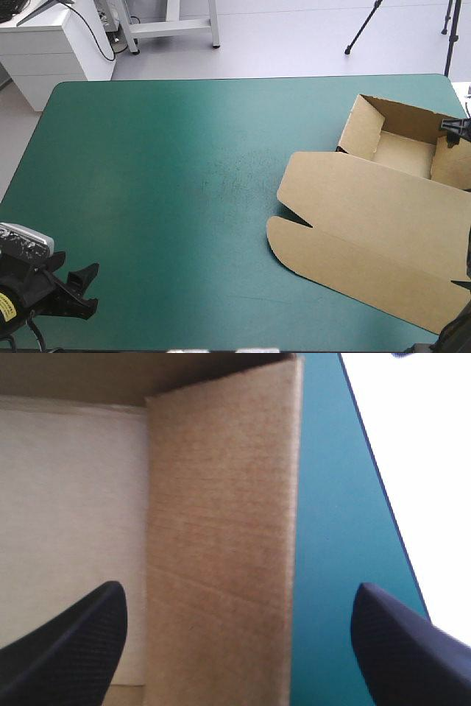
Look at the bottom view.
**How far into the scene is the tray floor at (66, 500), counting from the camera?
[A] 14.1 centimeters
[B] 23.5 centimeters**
B

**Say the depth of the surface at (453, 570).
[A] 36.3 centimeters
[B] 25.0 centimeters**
B

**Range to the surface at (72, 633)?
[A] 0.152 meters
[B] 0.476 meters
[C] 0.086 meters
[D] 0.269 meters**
C

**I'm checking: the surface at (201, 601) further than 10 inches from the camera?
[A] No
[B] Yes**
A

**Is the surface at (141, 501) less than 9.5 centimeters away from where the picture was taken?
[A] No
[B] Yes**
A

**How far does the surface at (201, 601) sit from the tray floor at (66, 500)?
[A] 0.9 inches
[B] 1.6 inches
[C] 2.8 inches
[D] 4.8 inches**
D

